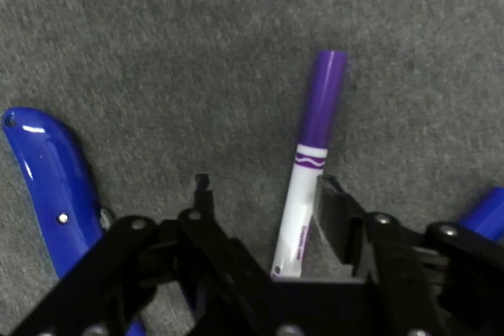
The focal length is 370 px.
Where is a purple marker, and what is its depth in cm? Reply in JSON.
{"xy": [312, 153], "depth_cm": 17.8}
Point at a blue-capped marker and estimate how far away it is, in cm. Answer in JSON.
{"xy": [495, 214], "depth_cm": 18.1}
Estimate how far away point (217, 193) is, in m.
0.193
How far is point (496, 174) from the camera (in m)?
0.191
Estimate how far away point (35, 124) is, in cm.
17.5
